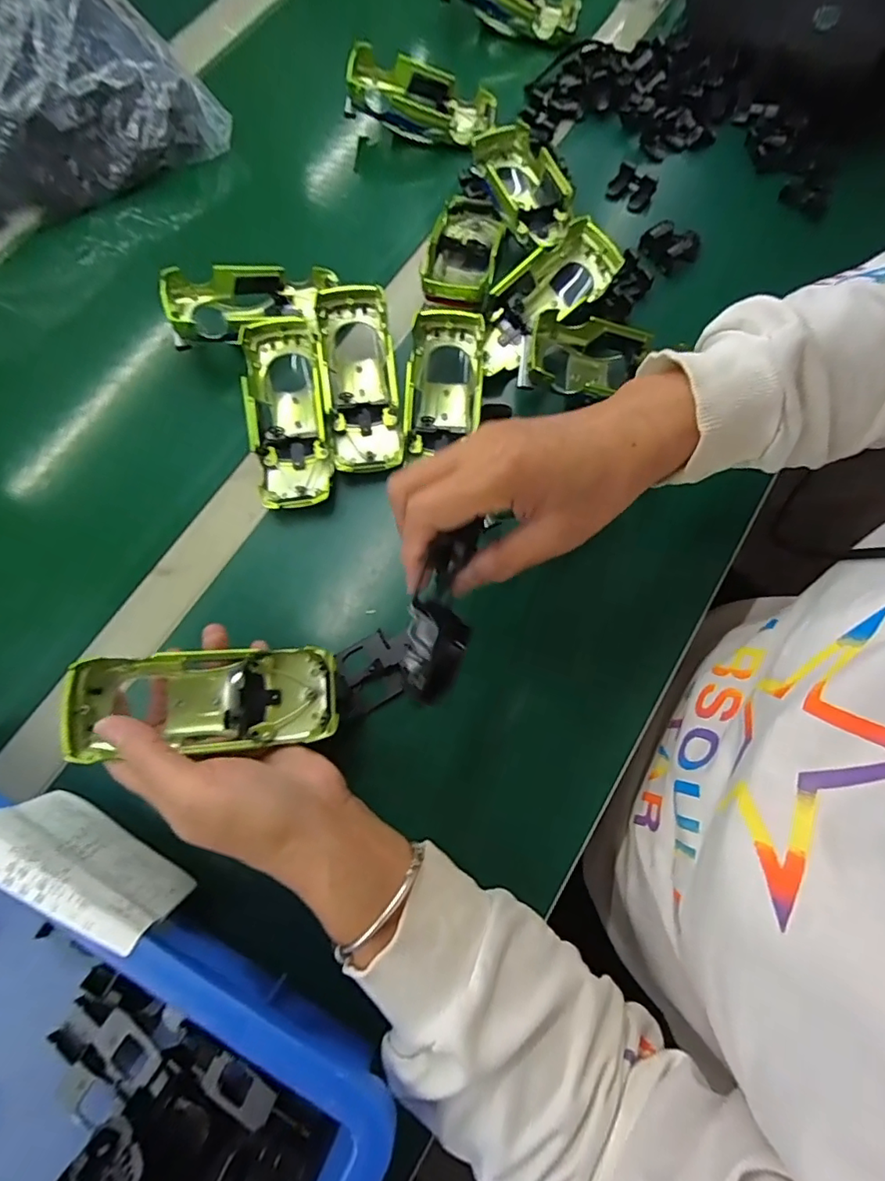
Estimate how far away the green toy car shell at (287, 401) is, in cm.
38.7
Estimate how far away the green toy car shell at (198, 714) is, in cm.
29.1
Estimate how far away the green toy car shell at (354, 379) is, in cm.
39.2
